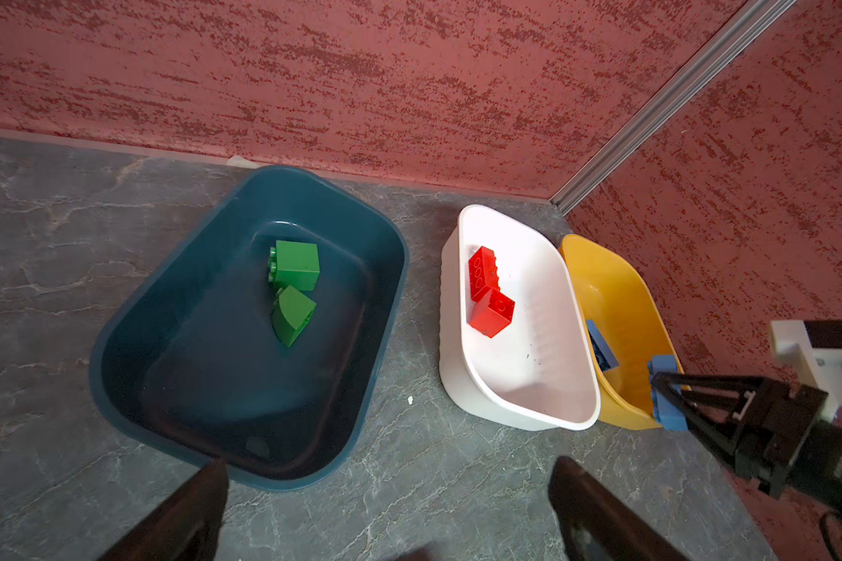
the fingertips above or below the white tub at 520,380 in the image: below
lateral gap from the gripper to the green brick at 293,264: left: 0.084 m
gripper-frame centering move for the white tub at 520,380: right: 0.158 m, then down: 0.173 m
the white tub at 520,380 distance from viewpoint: 0.384 m
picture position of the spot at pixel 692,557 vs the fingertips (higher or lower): lower
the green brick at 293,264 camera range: 0.299 m
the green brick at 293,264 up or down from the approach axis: down
